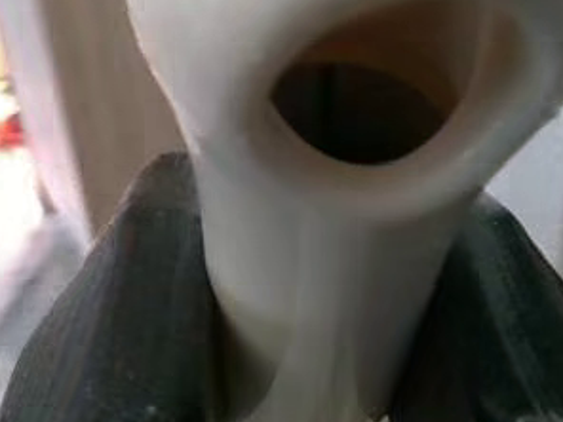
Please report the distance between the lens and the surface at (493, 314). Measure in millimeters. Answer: Roughly 65 mm.
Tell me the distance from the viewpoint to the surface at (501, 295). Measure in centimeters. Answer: Roughly 7 cm from the viewpoint.
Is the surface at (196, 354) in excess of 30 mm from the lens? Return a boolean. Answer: True
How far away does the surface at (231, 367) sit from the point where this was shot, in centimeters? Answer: 8 cm.
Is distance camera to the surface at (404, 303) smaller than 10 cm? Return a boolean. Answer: True
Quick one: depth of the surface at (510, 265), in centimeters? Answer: About 7 cm from the camera.
